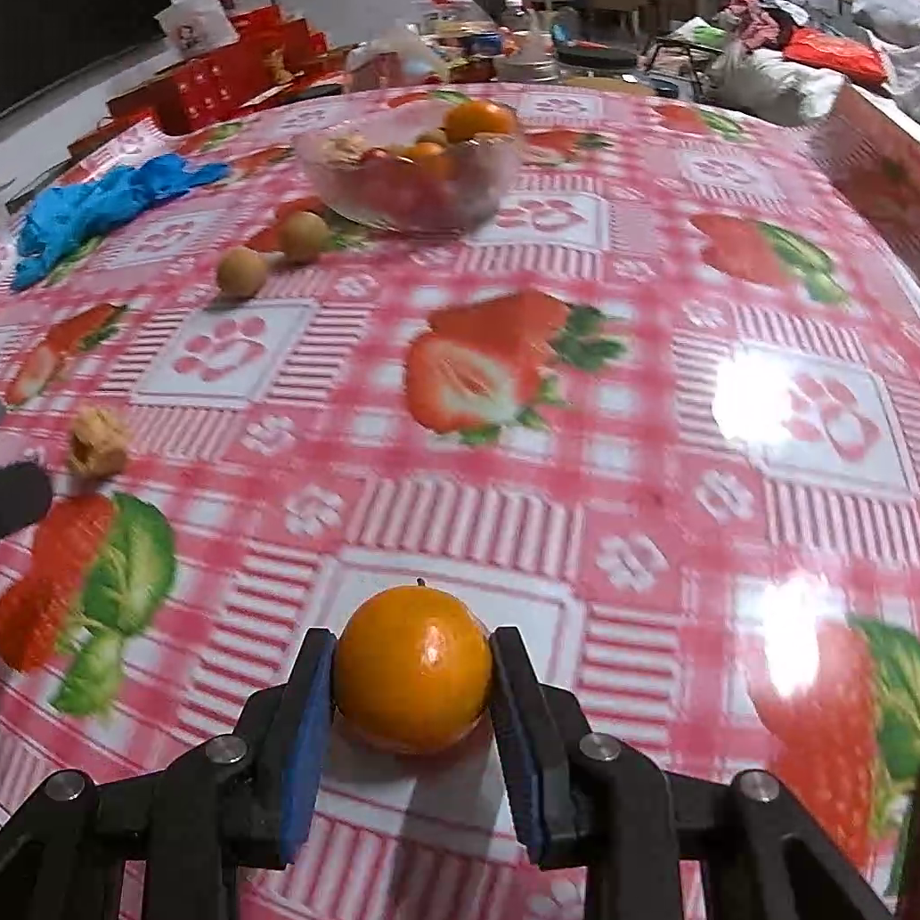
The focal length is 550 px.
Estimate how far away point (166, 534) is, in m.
0.174
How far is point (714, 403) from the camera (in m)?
0.169
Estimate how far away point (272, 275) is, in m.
0.259
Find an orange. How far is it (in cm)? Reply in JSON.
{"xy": [411, 661], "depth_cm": 10.1}
